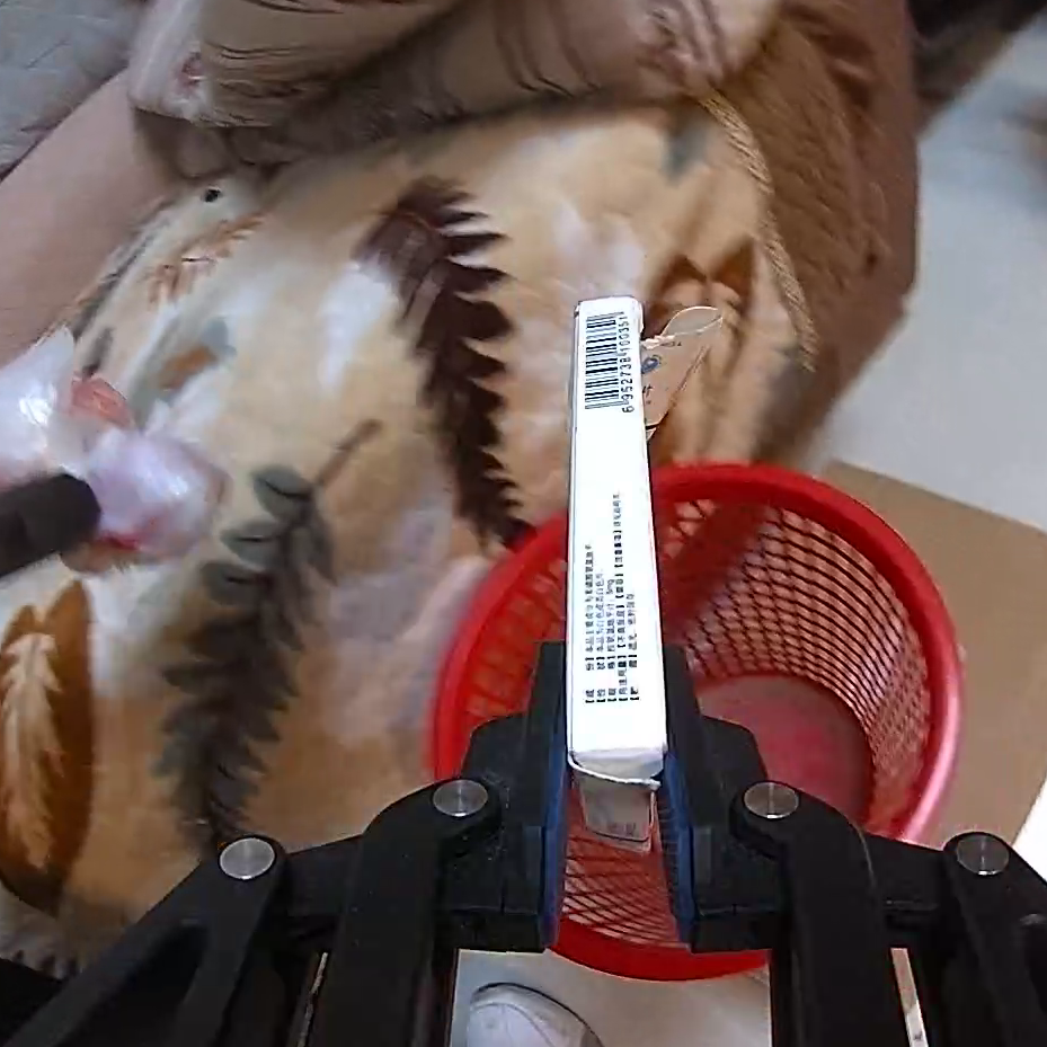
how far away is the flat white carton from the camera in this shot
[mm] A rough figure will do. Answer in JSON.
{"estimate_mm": 116}
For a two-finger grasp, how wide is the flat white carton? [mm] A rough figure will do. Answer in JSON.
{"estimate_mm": 14}
